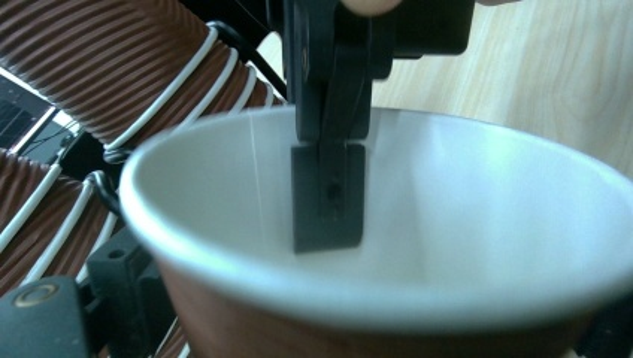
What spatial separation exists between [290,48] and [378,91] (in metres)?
0.18

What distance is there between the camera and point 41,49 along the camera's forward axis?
132 millimetres

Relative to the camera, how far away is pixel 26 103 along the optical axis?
4.887 feet

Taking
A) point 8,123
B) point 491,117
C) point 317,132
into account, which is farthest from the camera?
point 8,123

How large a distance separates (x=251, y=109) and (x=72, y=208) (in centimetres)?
9.2

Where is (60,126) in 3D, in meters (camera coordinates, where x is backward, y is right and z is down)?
(-1.630, -1.300, -0.271)

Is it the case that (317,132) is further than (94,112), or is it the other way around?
(94,112)

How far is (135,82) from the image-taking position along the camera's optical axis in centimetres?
14.1

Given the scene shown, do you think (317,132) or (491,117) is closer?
(317,132)

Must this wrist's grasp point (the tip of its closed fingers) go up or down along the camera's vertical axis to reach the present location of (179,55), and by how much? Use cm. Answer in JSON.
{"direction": "up", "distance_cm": 6.4}

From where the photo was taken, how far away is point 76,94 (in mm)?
143

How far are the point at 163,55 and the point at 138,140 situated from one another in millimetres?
41

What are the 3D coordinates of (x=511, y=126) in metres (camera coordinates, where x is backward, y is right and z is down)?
(-0.180, 0.109, -0.030)

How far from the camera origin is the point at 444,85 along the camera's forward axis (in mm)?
233

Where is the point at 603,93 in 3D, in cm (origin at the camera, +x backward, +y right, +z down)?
(-15.8, 14.1, -4.2)

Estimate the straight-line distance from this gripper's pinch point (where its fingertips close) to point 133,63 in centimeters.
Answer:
10.9

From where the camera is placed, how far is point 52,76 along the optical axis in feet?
0.45

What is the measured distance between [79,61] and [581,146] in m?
0.23

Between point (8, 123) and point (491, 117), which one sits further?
point (8, 123)

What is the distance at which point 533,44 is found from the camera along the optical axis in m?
0.20

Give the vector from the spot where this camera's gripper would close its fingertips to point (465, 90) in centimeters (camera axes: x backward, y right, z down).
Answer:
(-10.3, 9.0, -6.7)

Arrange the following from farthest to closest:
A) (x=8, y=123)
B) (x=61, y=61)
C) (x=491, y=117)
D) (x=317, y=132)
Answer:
1. (x=8, y=123)
2. (x=491, y=117)
3. (x=61, y=61)
4. (x=317, y=132)

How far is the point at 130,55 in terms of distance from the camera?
138 millimetres

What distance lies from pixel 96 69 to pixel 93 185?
2.05 inches

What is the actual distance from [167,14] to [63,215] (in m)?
0.10

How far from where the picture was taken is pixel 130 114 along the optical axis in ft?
0.48

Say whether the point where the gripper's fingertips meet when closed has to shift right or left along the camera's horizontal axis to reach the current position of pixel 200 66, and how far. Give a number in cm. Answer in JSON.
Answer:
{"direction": "left", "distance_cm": 6.5}
